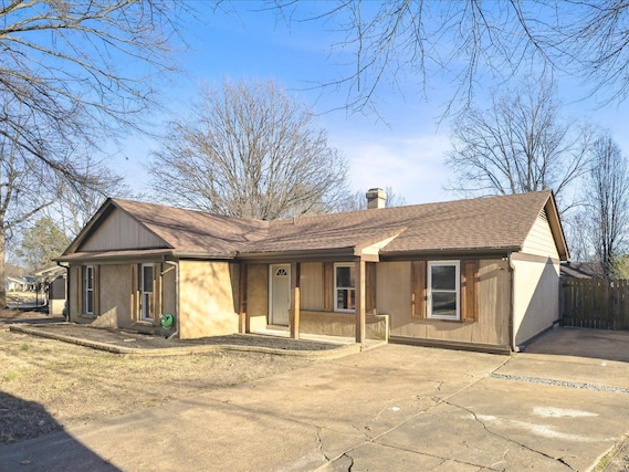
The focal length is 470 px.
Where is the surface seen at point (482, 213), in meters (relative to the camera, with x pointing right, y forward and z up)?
(4.91, 13.88, 0.65)

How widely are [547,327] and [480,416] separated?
10179mm

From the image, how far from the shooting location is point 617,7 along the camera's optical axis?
392 cm

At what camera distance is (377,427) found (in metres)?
5.90

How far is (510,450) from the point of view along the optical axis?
507 centimetres

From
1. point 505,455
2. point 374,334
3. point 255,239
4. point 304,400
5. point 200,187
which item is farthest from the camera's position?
point 200,187

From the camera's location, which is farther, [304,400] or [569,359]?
[569,359]

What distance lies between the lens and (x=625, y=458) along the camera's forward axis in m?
4.86

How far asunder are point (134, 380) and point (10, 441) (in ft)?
10.1

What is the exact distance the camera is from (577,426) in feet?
19.3

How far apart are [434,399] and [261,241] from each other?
10.8 m

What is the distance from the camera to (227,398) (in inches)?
289

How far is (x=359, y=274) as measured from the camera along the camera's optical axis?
12.1 metres

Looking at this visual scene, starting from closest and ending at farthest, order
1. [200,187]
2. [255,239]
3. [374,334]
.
[374,334]
[255,239]
[200,187]

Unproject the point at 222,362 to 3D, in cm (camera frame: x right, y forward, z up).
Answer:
(-200, 1031, -274)

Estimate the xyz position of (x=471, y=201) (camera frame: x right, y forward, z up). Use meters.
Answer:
(5.12, 15.49, 1.12)

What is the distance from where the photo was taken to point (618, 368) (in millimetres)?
9467

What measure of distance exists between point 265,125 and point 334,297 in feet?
63.3

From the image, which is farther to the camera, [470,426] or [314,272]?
[314,272]

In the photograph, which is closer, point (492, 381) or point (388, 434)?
point (388, 434)

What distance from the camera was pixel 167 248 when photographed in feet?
45.9

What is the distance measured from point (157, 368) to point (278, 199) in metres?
22.1

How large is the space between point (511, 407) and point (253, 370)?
483cm
